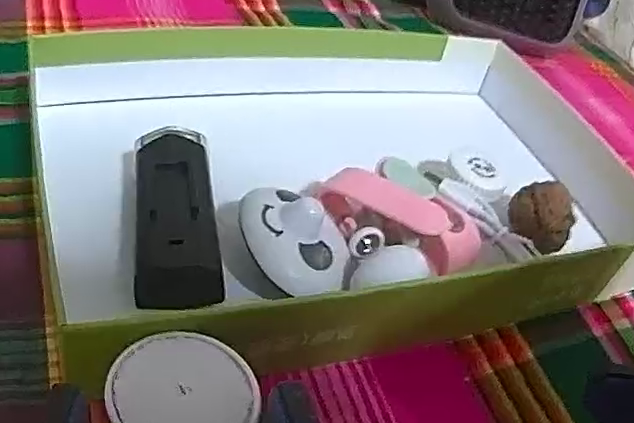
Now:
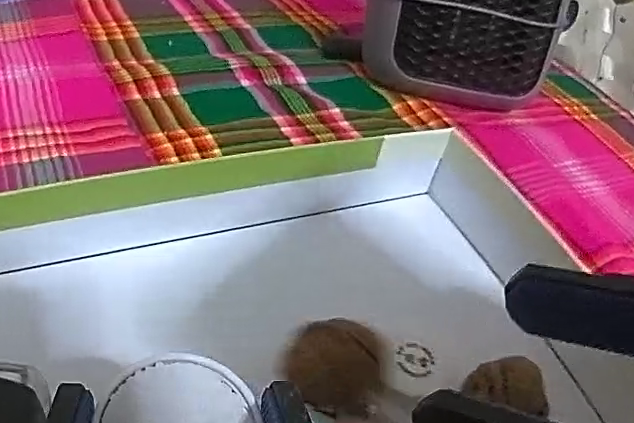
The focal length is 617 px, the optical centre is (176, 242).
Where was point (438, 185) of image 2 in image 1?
[487, 86]
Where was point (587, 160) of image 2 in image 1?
[607, 101]
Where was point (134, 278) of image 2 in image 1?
[261, 111]
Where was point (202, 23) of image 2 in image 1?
out of view
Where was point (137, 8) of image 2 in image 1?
out of view
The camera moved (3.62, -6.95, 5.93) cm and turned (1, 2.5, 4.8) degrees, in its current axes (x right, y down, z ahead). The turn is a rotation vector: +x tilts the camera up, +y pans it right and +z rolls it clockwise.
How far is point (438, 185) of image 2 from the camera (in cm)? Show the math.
In image 1: (487, 86)
Lens distortion: too large to triangulate
Depth ≈ 25.2 cm
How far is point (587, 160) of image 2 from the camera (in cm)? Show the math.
In image 1: (607, 101)
Lens distortion: too large to triangulate
Depth ≈ 30.6 cm
